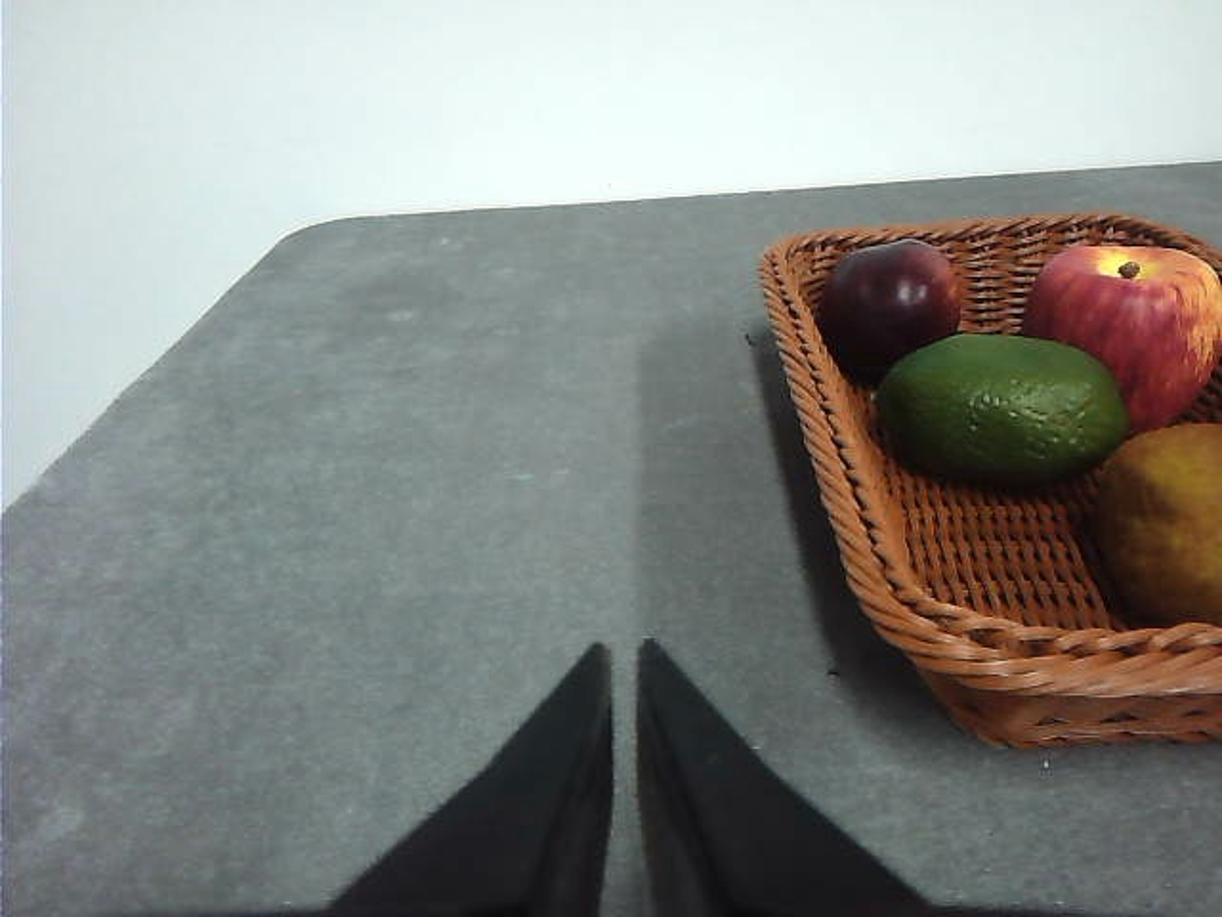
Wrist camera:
Operator: Would the green avocado @ (986,409) survive a crop that discards the right half of the image?
a) yes
b) no
Robot: b)
Operator: If pixels are streamed from the bottom row upward, does the red apple @ (1138,306) arrive before the brownish-yellow fruit @ (1159,482)?
a) no
b) yes
Robot: a)
Operator: If this image loads line by line from the top down, which of the red apple @ (1138,306) or the brownish-yellow fruit @ (1159,482) appears on screen first?
a) the brownish-yellow fruit
b) the red apple
Robot: b)
Operator: Which way should the camera pan to push the red apple @ (1138,306) further from the centre of the view, right or left?
a) right
b) left
Robot: b)
